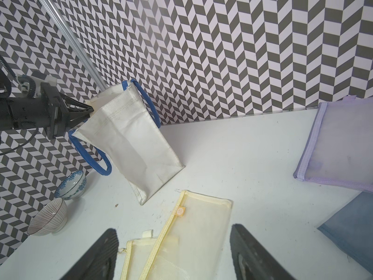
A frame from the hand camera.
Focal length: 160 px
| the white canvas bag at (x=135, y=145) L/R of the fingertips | left |
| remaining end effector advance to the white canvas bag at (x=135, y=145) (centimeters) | 26.4 |
